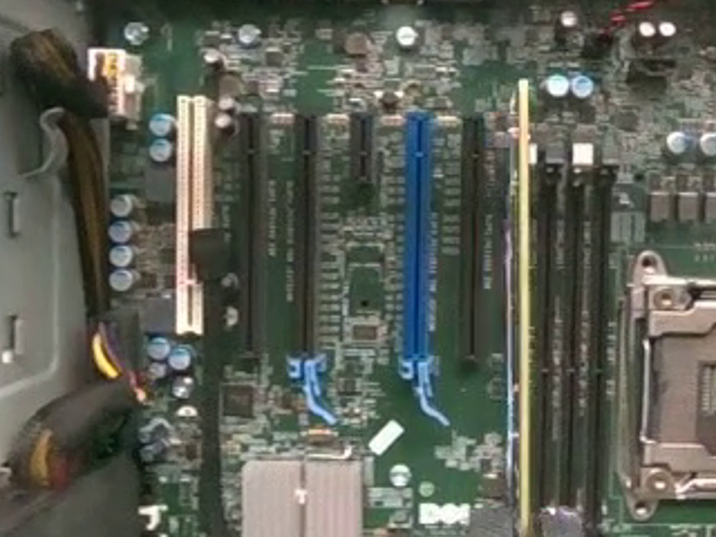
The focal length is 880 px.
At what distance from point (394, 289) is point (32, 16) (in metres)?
0.154

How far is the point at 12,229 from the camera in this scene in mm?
291

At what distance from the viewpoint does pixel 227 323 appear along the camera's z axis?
344 millimetres

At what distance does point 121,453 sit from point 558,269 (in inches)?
6.68

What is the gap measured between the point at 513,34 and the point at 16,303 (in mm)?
197

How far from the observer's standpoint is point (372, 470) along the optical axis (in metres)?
0.341

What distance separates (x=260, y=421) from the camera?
0.345 m

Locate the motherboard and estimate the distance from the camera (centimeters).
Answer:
(356, 392), 33.9 centimeters

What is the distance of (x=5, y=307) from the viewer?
0.286m

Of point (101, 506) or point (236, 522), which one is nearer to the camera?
point (101, 506)

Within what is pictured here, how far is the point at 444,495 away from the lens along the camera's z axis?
0.339 meters

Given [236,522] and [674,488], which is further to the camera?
[236,522]

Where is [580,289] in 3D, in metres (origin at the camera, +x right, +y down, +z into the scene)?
(0.085, 0.008, 0.328)

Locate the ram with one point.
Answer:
(526, 325)

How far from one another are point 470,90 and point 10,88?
0.515 ft

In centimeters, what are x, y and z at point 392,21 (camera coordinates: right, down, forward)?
(1.4, -9.3, 33.3)

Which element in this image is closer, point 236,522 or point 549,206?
point 549,206

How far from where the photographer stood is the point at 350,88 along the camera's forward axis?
0.335 metres

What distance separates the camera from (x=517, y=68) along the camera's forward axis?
1.079ft
